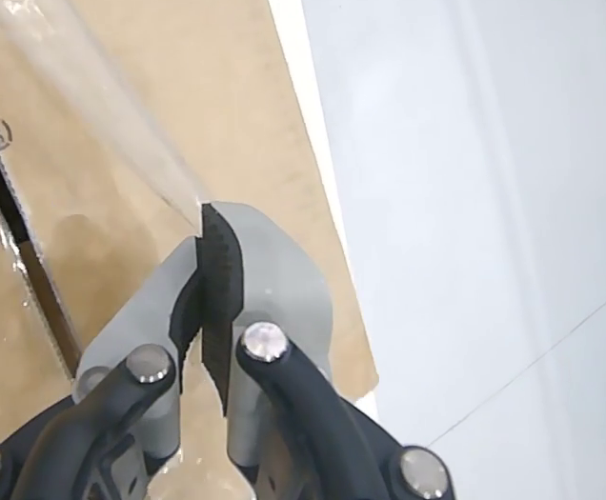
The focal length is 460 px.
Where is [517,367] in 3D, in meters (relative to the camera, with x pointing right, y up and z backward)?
(0.638, -0.366, -1.558)

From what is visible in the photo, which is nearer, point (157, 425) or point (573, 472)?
point (157, 425)

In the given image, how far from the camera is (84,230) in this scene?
0.466 feet

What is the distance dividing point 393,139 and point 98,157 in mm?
1155

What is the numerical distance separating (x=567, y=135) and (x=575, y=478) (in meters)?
1.162

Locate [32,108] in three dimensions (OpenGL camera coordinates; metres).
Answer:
(-0.085, 0.043, -0.129)

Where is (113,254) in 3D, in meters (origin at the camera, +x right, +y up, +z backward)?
(-0.065, -0.004, -0.149)

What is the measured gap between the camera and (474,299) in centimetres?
143.5

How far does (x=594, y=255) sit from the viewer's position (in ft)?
5.630

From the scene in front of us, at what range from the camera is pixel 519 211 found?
4.933 feet

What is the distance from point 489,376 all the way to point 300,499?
5.099ft

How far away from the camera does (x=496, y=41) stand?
1.404 m

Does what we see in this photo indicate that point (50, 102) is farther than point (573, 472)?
No

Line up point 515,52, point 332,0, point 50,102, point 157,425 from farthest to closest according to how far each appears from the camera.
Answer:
point 515,52, point 332,0, point 50,102, point 157,425

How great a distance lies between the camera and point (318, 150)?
1.242 ft

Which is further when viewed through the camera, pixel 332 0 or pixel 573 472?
pixel 573 472

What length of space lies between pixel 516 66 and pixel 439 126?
37.5 centimetres

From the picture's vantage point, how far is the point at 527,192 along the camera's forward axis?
1514 millimetres

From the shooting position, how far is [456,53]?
132.4cm

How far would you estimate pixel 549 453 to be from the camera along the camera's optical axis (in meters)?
1.686

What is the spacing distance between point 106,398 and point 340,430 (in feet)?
0.124

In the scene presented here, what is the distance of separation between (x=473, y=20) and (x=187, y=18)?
4.639ft

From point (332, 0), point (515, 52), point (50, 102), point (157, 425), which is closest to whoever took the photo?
point (157, 425)
